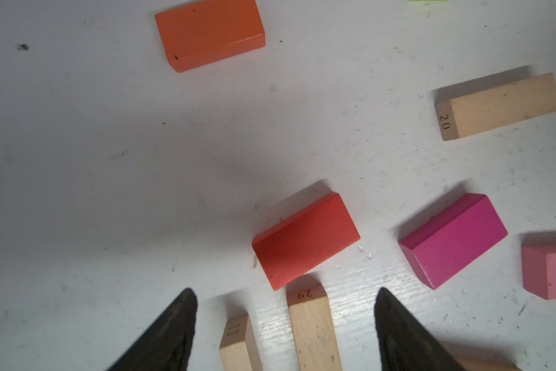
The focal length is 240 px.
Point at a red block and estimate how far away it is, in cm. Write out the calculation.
Position in the image: (305, 239)
Edge pixels: (262, 266), (349, 214)
Span in the image = √((349 - 262)² + (266 - 214)²) = 101 px
True span ≈ 6.0 cm
Depth = focal length · true span / span in the image = 240 · 6.0 / 101 = 14.3 cm
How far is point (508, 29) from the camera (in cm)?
17.1
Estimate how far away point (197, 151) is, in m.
0.154
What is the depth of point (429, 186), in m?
0.163
